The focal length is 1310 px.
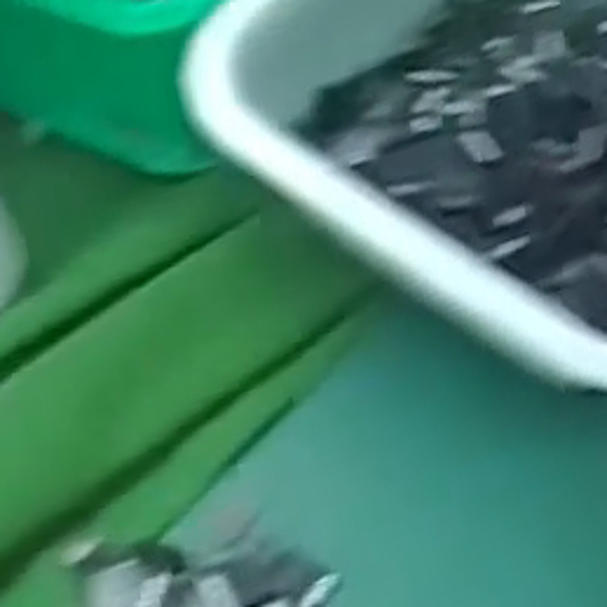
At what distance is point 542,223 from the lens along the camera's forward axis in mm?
420

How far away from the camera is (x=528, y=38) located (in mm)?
462

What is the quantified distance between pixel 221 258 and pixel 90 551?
102mm

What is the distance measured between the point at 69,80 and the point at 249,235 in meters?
0.093

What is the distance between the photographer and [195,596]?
0.375 meters

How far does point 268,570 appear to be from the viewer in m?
0.381

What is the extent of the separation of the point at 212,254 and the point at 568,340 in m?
0.127

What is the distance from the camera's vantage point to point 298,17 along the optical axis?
16.73 inches

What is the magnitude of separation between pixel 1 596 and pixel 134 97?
178mm

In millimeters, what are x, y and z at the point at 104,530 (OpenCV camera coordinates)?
(-58, 67, 388)

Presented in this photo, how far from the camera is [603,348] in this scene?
13.81 inches

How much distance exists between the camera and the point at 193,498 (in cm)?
39.9

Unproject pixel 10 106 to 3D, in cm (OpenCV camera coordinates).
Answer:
(-10.4, -7.0, 48.2)

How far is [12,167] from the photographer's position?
48.6 centimetres

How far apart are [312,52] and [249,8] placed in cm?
3.9

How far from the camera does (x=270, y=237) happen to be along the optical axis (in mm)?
434

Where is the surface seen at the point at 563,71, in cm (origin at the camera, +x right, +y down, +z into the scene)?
(9.2, -8.2, 46.0)

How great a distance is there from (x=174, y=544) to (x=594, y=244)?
0.170m
